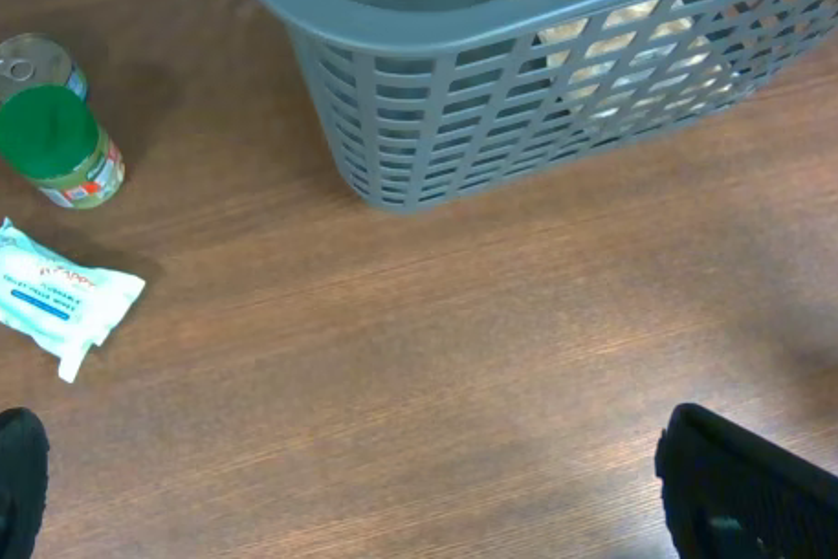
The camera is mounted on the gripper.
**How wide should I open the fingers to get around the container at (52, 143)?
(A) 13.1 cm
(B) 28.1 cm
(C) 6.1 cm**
C

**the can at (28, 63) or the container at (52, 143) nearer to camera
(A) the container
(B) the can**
A

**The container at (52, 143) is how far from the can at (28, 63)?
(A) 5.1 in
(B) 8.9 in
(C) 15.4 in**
A

